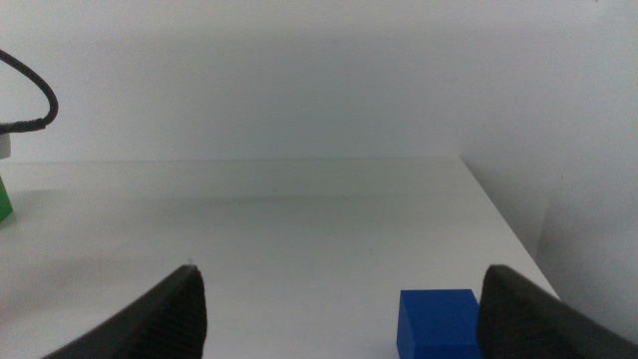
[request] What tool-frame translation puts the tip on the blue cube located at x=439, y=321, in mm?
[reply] 69 mm to the right / 107 mm down / 135 mm forward
